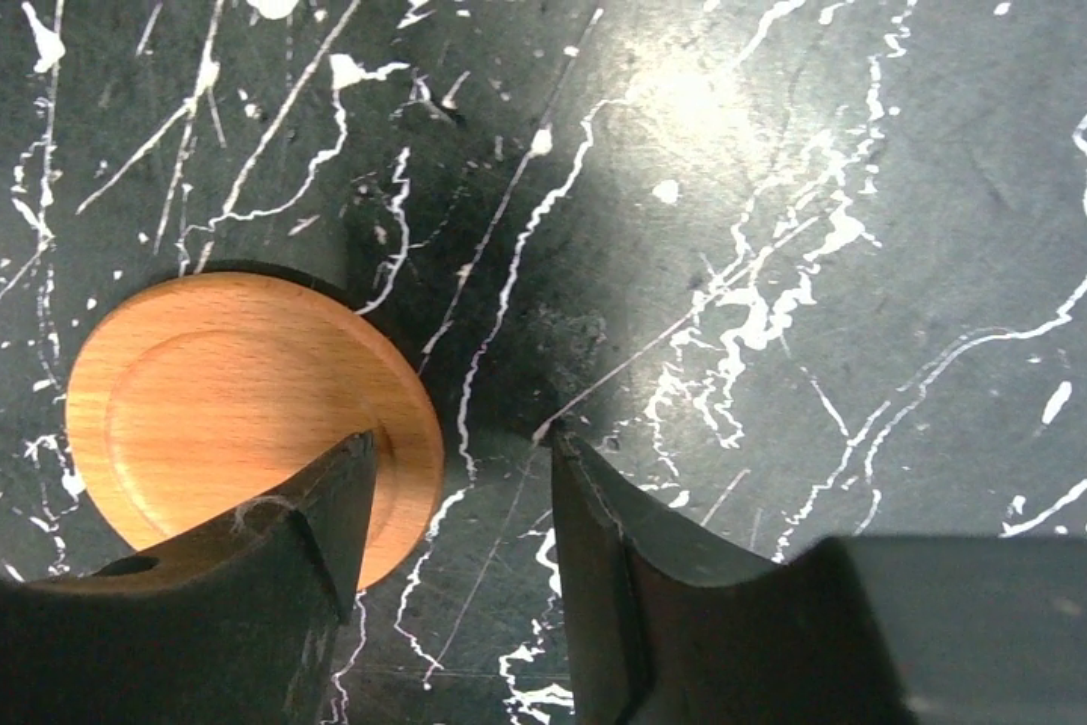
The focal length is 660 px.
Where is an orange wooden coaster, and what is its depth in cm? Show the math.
Location: (231, 373)
Edges: (68, 390), (441, 453)
Span in pixels = √((441 - 68)² + (453 - 390)²) = 378 px
Real span ≈ 8.7 cm
Distance = focal length × real span / span in pixels = 660 × 8.7 / 378 = 15.2 cm
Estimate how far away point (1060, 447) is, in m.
0.150
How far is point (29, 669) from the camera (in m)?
0.041
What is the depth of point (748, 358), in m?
0.145
